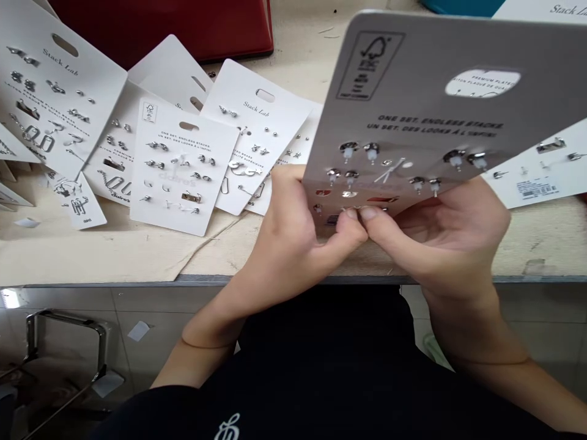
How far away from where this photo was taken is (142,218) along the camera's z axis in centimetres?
17.5

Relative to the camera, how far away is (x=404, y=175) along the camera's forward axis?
0.09m

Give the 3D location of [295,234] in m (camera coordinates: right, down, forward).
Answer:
(0.001, 0.010, 0.104)

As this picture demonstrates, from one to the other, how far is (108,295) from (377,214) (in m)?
1.64

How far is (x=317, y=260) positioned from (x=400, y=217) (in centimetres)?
8.3

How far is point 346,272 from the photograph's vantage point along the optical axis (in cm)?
19.8

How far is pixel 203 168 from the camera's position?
0.504 ft

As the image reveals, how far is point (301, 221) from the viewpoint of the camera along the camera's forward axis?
10.3 cm

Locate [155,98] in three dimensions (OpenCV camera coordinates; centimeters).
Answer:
(-9.6, -11.3, 12.8)

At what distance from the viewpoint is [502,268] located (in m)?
0.19

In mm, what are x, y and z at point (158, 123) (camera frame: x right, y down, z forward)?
(-99, -94, 135)

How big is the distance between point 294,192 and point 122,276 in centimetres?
24.5

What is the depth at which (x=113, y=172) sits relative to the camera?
16.0cm

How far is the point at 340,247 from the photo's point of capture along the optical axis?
0.12 metres

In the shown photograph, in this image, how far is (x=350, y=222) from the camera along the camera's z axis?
0.403 feet
